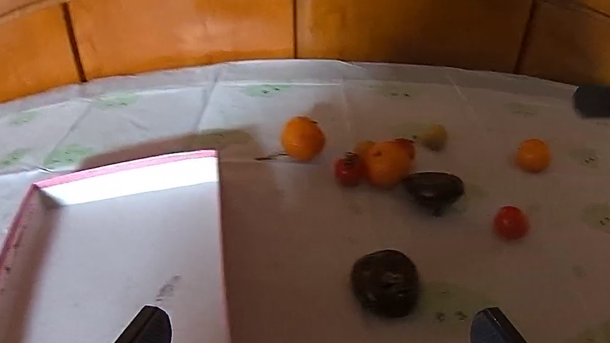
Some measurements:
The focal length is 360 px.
How far is the round red tomato located at <510, 223> from me, looking through this camera?
[1] 107 centimeters
[2] 53 centimeters
[3] 26 centimeters
[4] 13 centimeters
[3]
How far is the dark brown wrinkled fruit located at <386, 284> from me, looking through this camera?
[1] 41 centimeters
[2] 21 centimeters
[2]
How far is the shallow pink-rimmed white box from me, looking through this camera?
[1] 12 centimeters
[2] 24 centimeters
[2]
How far does the dark brown wrinkled fruit located at <386, 284> sit from the shallow pink-rimmed white box located at <99, 244>?
[1] 13 centimeters
[2] 8 centimeters
[3] 22 centimeters
[4] 36 centimeters
[3]
How wide is the dark brown wrinkled fruit located at <386, 284>, so I know how far to open the claw?
[1] 4 centimeters
[2] 2 centimeters
[3] 3 centimeters
[1]
